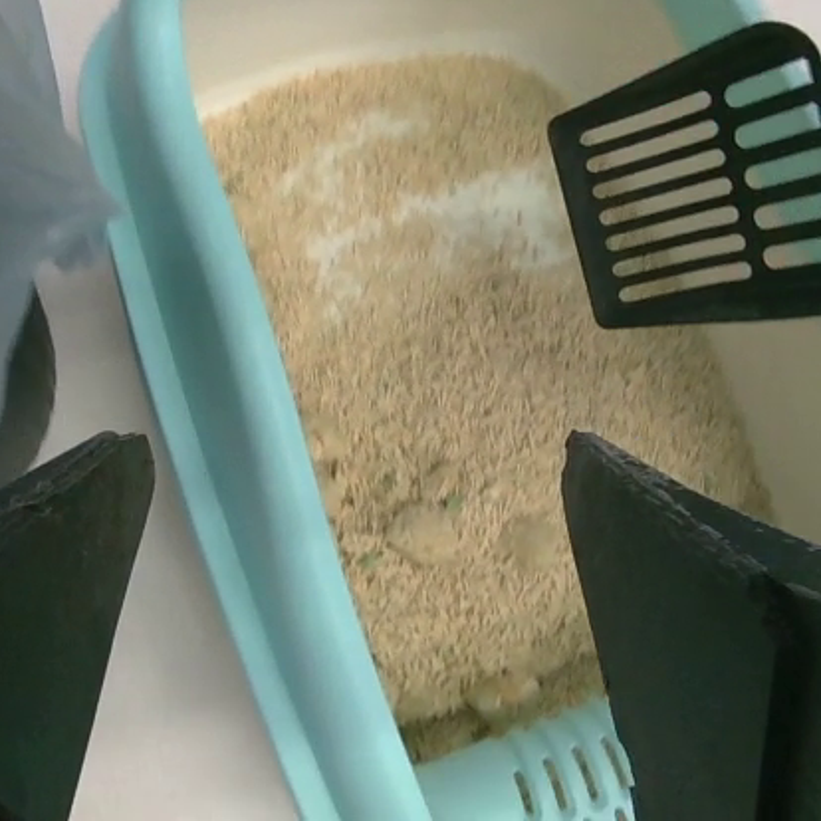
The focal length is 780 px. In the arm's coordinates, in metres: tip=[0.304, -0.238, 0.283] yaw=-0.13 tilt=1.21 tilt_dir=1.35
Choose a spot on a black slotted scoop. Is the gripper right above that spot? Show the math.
Black slotted scoop: at (720, 175)
Where the gripper would land: (275, 519)
Error right in the image ≈ 0.155 m
Error up in the image ≈ 0.124 m
Image right, in the arm's axes = (cos(yaw), sin(yaw)) = (cos(-0.13), sin(-0.13)) = (0.992, -0.130)
Image up, in the arm's axes = (-sin(yaw), cos(yaw)) = (0.130, 0.992)
Move = error right * image right + error up * image up = 0.155 * (0.992, -0.130) + 0.124 * (0.130, 0.992) = (0.170, 0.103) m
Goal = tip + move = (0.304, -0.238) + (0.170, 0.103) = (0.474, -0.135) m
Length of the move = sqrt(0.170^2 + 0.103^2) = 0.199 m
Lined up (within 0.02 m)? 0.199 >= 0.02, so no
